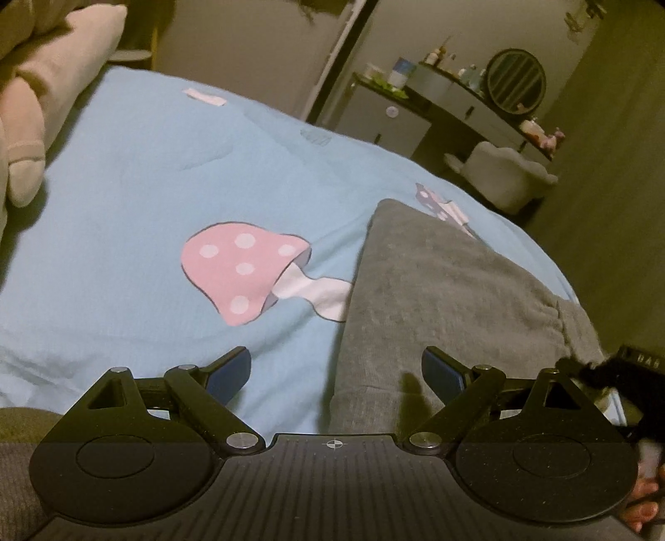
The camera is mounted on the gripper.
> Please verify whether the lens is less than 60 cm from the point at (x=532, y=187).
No
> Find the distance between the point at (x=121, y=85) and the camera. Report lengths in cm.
34.0 cm.
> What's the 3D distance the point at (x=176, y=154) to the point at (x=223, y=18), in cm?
Approximately 173.6 cm.
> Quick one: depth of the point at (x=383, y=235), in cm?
The depth is 28.8 cm.
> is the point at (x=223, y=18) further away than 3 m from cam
No
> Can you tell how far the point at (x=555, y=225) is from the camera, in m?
The depth is 1.336 m.
